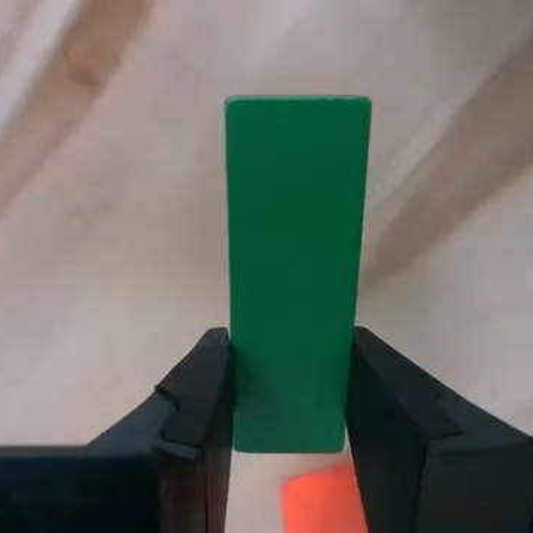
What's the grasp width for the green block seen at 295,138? I'd say 2.3 cm.
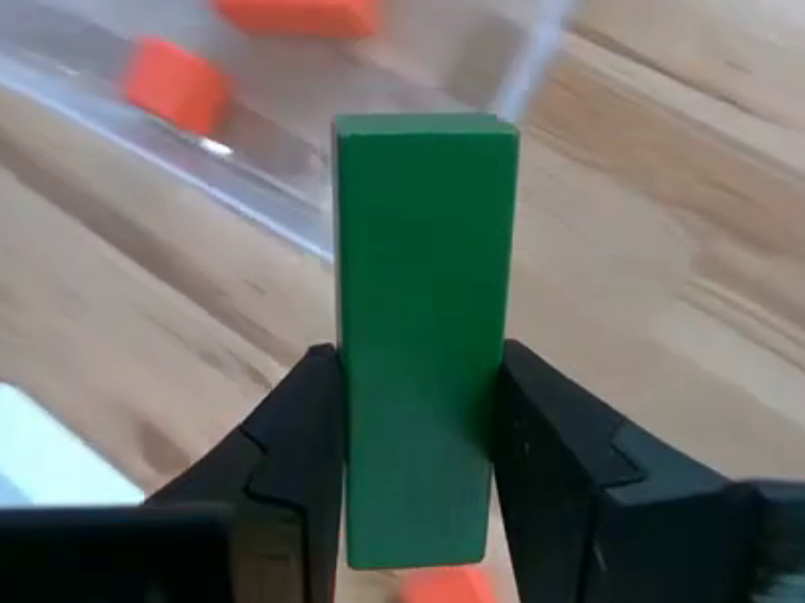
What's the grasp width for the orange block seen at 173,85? I'd say 2.9 cm.
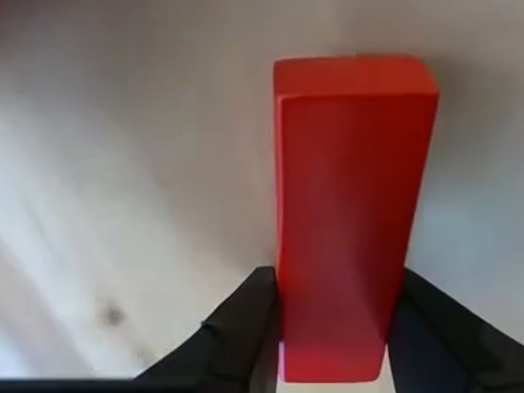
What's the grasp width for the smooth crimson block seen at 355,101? I'd say 2.3 cm.
